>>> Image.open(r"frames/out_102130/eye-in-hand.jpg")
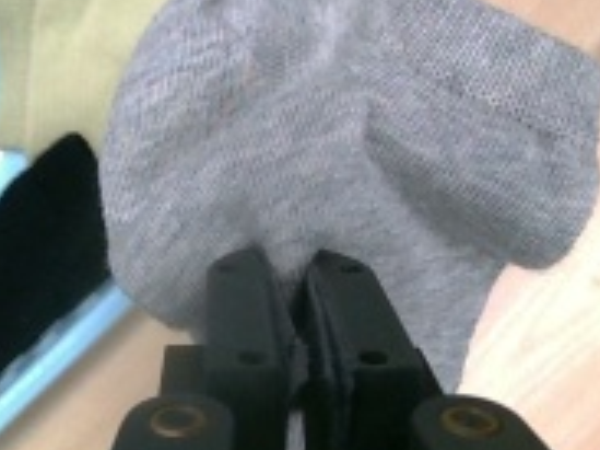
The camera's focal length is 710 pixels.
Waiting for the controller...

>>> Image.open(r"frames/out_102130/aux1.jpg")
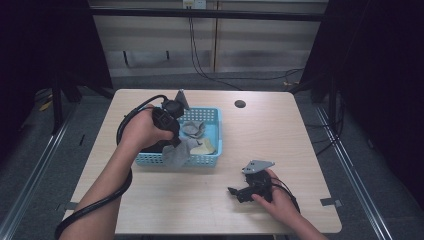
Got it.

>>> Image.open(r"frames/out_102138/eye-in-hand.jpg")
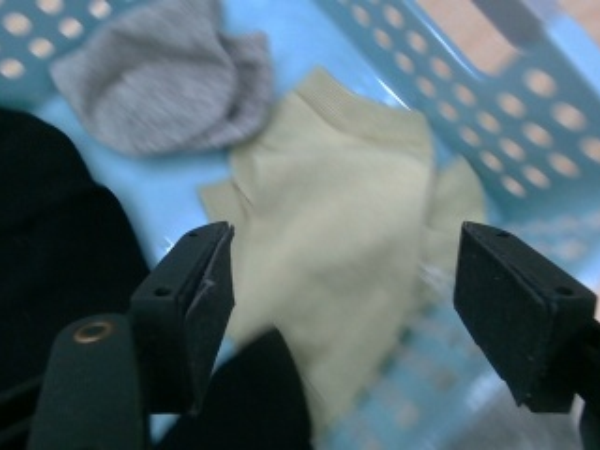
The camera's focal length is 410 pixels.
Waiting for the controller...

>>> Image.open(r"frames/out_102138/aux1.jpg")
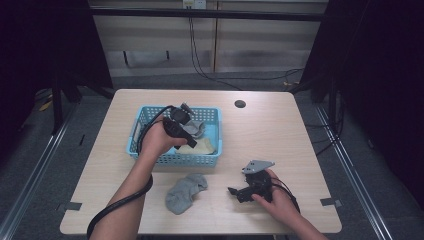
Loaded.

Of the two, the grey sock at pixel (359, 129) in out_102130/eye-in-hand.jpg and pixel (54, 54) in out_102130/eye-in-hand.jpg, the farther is pixel (54, 54) in out_102130/eye-in-hand.jpg.
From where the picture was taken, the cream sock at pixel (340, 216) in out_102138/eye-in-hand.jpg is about 18.1 cm away.
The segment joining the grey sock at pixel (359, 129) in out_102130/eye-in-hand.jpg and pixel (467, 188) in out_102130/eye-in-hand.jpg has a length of 2.1 cm.
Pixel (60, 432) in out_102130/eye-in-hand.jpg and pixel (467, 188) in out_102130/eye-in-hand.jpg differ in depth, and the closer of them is pixel (467, 188) in out_102130/eye-in-hand.jpg.
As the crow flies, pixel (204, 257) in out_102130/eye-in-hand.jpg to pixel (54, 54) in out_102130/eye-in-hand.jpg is 15.2 cm.
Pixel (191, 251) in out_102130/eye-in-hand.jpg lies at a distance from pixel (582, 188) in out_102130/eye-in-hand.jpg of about 6.5 cm.
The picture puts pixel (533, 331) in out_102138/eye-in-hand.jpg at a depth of 7.1 cm.
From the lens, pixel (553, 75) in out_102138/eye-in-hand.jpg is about 13.3 cm away.
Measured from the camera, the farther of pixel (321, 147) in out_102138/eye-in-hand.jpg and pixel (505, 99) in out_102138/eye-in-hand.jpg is pixel (321, 147) in out_102138/eye-in-hand.jpg.
